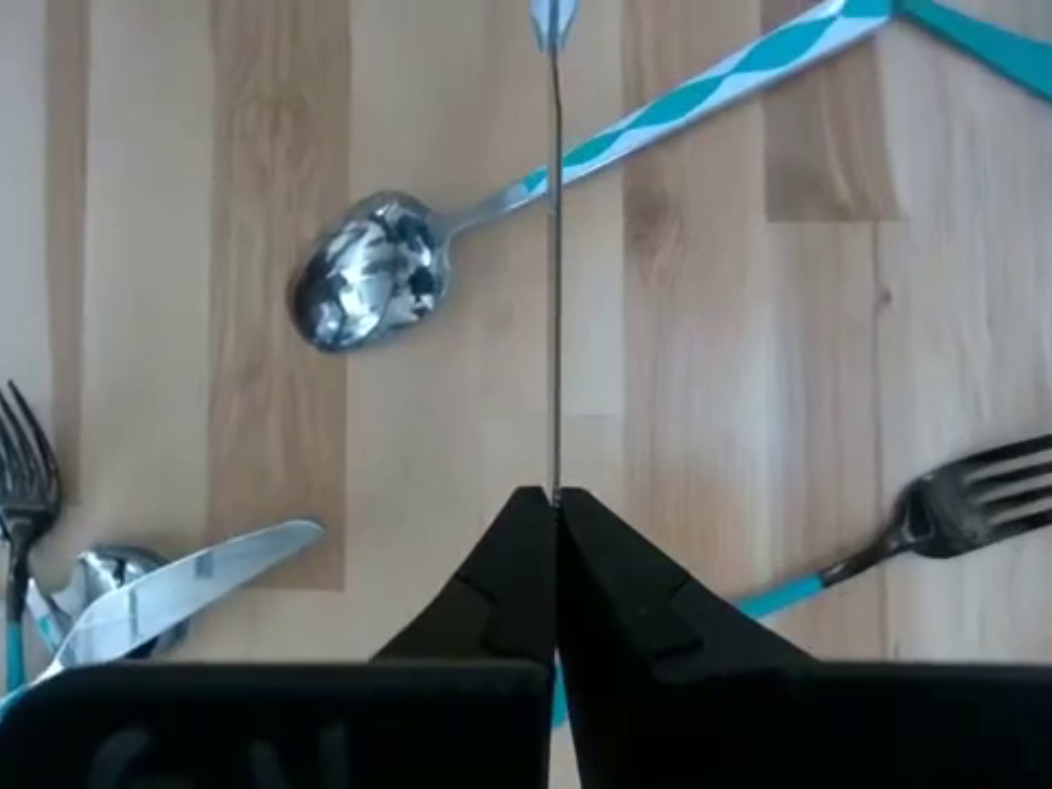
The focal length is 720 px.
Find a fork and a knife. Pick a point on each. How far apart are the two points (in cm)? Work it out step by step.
Fork: at (961, 513), depth ≈ 20.8 cm
Knife: at (161, 599), depth ≈ 21.0 cm
Difference in the image plane ≈ 23.7 cm
Depth difference = 21.0 - 20.8 = 0.2 cm
Distance = √(difference in the image plane² + depth difference²) = √(23.7² + 0.2²) = 23.7 cm
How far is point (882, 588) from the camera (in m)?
0.211
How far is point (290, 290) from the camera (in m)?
0.229
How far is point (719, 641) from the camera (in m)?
0.062
